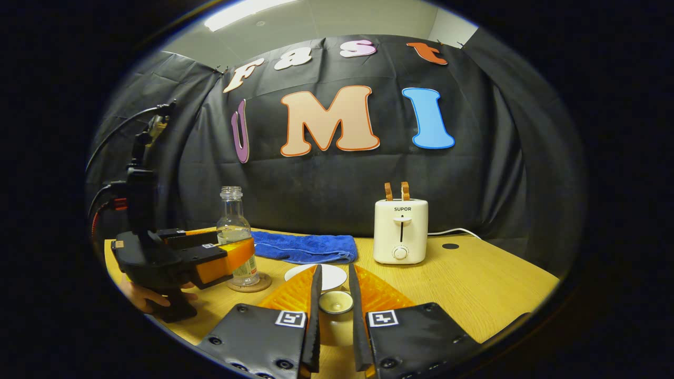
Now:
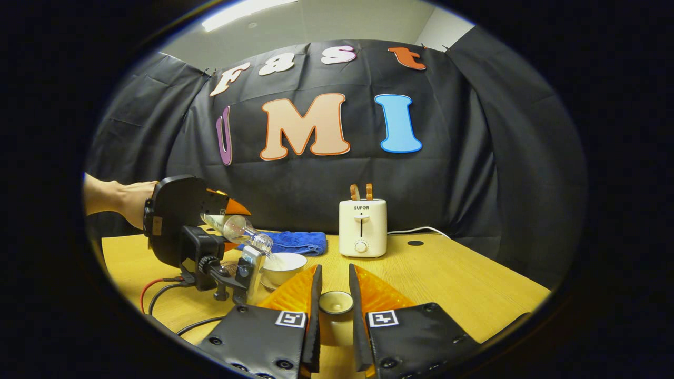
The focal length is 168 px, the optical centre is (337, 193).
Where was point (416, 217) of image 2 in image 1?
[450, 217]
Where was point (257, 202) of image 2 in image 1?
[278, 203]
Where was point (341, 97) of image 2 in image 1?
[367, 89]
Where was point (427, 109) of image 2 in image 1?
[456, 104]
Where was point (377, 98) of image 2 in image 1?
[404, 91]
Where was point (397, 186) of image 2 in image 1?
[431, 184]
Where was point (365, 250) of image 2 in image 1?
[405, 256]
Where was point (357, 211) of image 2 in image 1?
[397, 213]
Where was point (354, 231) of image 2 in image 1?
[392, 236]
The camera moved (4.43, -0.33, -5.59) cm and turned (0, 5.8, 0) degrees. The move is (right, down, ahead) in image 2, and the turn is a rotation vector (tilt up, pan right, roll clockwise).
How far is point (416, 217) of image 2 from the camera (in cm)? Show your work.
Same point in image 1: (450, 217)
Lens distortion: too large to triangulate
Depth ≈ 59.9 cm
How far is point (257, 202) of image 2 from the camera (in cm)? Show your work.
Same point in image 1: (278, 203)
Lens distortion: small
Corrected for the turn = (278, 203) rotated by (0, -5.8, 0) degrees = (258, 203)
Shift in x = 258 − 257 = 1 px, too small to triangulate
Depth ≈ 70.6 cm
